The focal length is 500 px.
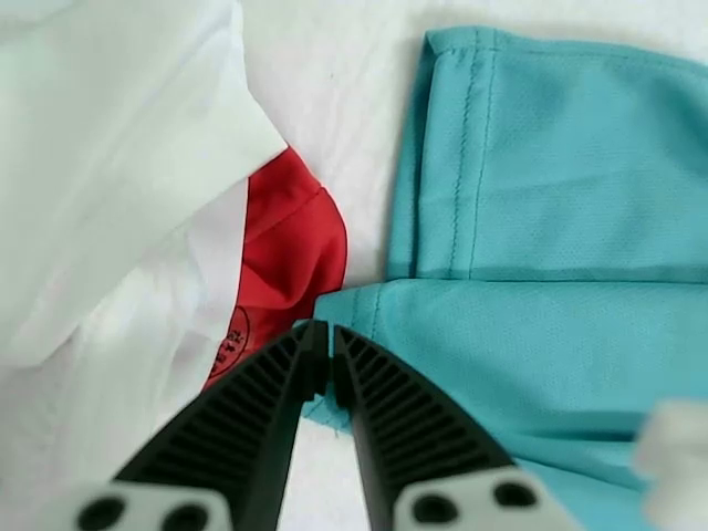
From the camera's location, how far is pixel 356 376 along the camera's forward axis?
109 millimetres

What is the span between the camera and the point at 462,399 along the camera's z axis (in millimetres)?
178

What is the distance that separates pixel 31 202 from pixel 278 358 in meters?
0.070

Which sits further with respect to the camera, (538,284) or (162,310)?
(538,284)

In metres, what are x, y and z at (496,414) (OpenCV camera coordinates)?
(0.051, 0.053, 0.180)

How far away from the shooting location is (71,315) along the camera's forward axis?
12.9 centimetres

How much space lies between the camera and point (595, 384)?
0.178 m

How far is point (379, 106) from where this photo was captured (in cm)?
16.6

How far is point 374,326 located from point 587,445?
88mm

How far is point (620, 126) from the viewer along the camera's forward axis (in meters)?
0.169

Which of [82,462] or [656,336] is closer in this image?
[82,462]

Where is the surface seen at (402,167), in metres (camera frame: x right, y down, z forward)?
(0.016, -0.034, 0.169)

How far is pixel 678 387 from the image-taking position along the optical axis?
0.180 metres

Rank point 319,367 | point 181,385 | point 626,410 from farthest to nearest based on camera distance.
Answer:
point 626,410
point 181,385
point 319,367

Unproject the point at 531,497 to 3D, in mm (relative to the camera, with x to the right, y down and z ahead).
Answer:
(27, 35, 76)

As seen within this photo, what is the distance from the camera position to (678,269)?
18.0 centimetres

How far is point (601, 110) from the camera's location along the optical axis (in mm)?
167

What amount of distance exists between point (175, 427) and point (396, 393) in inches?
1.69

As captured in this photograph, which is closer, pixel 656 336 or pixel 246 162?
pixel 246 162

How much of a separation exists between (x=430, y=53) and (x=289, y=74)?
0.152 feet

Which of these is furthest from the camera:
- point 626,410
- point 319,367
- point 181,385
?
point 626,410

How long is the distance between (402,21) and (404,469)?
0.137 m

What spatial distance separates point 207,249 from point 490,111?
100 millimetres
